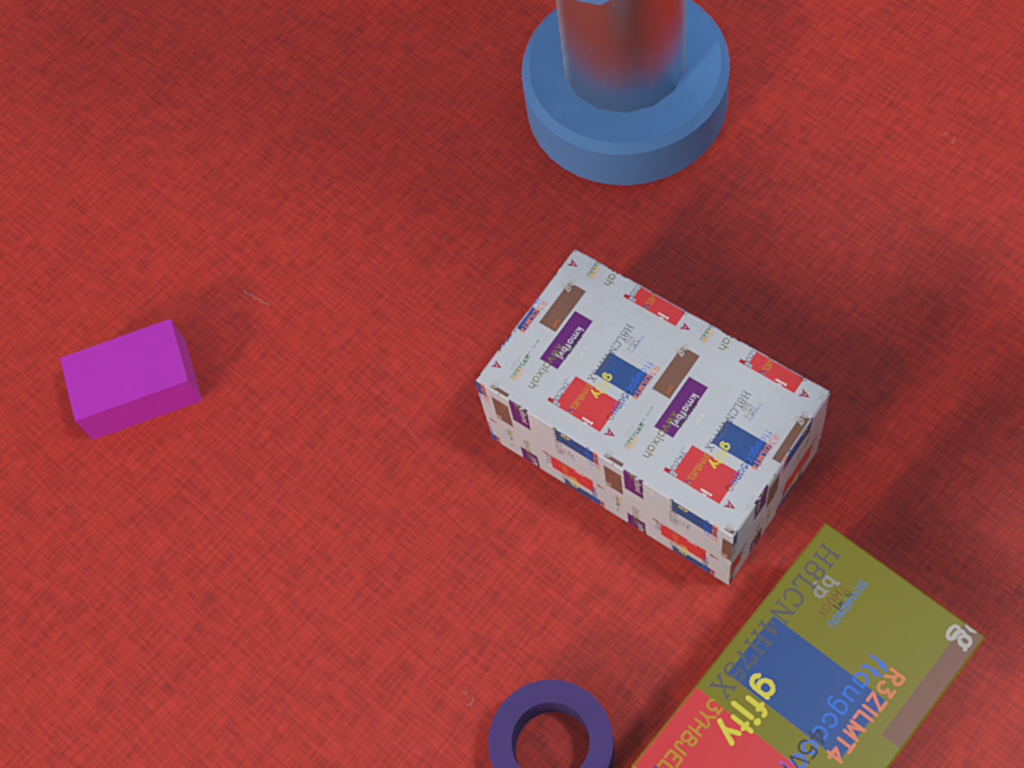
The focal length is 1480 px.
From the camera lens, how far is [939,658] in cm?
55.7

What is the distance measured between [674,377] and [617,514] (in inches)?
3.06

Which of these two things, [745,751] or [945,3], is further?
[945,3]

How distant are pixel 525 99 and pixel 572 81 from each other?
31 millimetres

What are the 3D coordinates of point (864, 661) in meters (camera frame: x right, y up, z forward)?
(0.133, -0.105, 0.559)

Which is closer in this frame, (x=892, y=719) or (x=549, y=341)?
(x=892, y=719)

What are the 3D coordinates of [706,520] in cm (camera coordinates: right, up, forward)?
(7.7, -5.4, 58.5)

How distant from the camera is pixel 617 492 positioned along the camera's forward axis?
2.059 feet

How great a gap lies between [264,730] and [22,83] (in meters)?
0.38

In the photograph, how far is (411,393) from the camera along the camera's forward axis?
0.69m

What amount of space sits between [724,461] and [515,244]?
181 mm

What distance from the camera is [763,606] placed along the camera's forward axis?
0.57m

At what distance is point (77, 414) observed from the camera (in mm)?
682

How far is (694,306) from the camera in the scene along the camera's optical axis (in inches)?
27.44

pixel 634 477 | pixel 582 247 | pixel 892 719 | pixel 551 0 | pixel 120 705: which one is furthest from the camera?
pixel 551 0

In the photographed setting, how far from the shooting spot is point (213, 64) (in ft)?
2.58

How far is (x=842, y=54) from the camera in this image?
2.448ft
